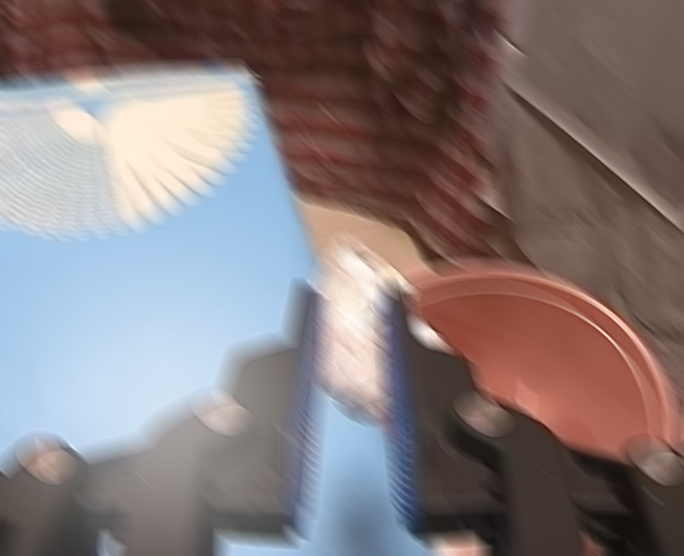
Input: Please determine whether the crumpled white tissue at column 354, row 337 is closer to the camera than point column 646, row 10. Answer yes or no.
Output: Yes.
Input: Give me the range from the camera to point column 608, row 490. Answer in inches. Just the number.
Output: 2.8
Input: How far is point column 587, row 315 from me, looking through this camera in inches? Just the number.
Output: 16.4
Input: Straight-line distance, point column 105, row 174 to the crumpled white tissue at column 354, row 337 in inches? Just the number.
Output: 13.3
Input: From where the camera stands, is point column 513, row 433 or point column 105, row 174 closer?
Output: point column 513, row 433
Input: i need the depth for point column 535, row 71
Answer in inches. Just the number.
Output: 18.4
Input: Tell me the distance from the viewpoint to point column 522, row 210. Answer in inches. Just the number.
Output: 20.8
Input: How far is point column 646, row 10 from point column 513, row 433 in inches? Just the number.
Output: 15.0
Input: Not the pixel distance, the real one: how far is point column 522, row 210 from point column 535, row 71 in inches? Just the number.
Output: 5.3
